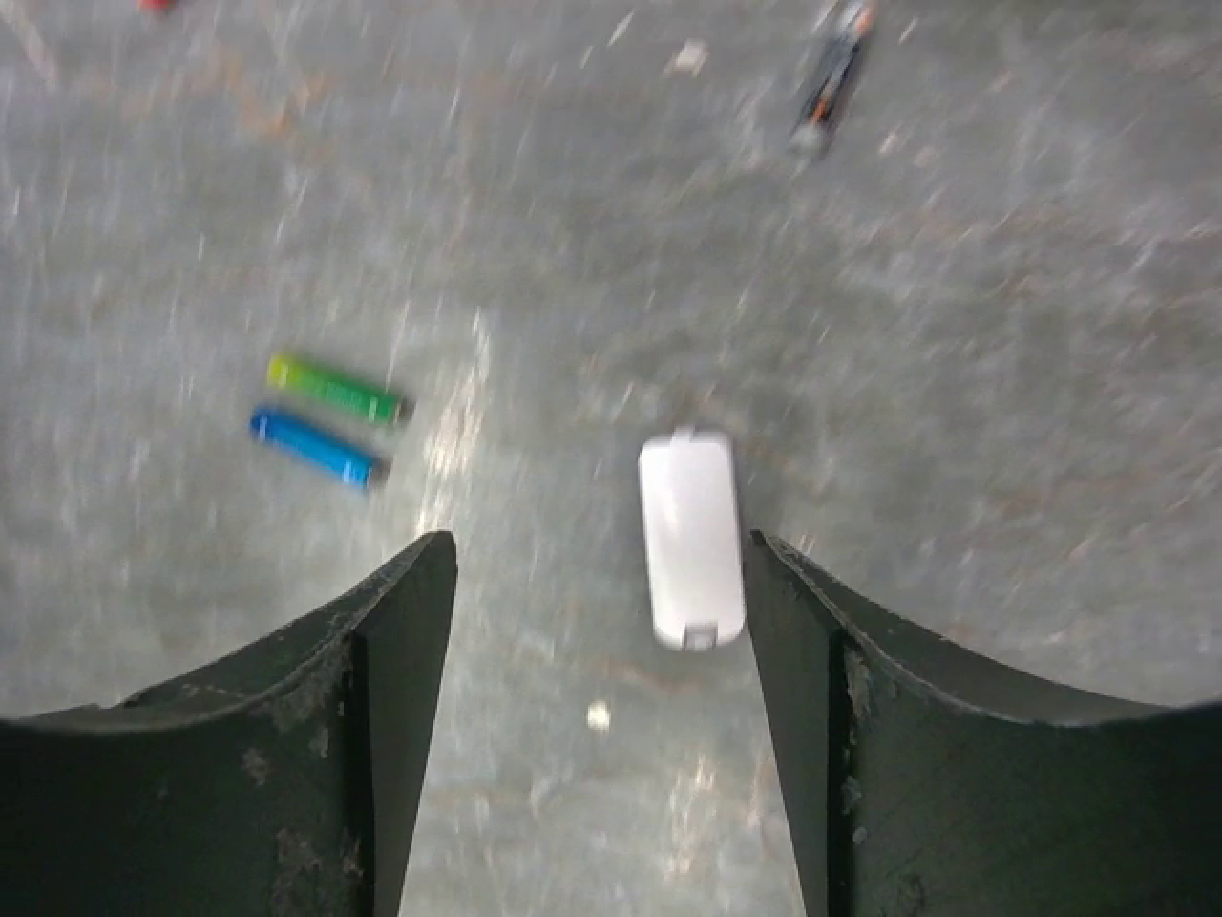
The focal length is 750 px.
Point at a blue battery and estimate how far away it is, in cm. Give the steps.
Position in the image: (277, 428)
Endpoints: (252, 415), (383, 479)
Size in the image = √((383 - 252)² + (479 - 415)²) = 146 px
Actual size ≈ 4.5 cm
Depth = focal length · actual size / size in the image = 750 · 4.5 / 146 = 23.1 cm
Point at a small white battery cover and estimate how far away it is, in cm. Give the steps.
Position in the image: (690, 501)
Endpoints: (682, 430), (703, 649)
Size in the image = √((703 - 682)² + (649 - 430)²) = 220 px
Actual size ≈ 6.6 cm
Depth = focal length · actual size / size in the image = 750 · 6.6 / 220 = 22.5 cm
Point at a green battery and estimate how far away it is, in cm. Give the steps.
Position in the image: (291, 373)
Endpoints: (270, 366), (402, 414)
Size in the image = √((402 - 270)² + (414 - 366)²) = 140 px
Actual size ≈ 4.5 cm
Depth = focal length · actual size / size in the image = 750 · 4.5 / 140 = 24.1 cm
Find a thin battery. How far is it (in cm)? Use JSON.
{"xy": [842, 56], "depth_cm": 21.5}
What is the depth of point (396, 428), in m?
0.24
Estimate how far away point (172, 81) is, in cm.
24.2
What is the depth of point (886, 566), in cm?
22.3
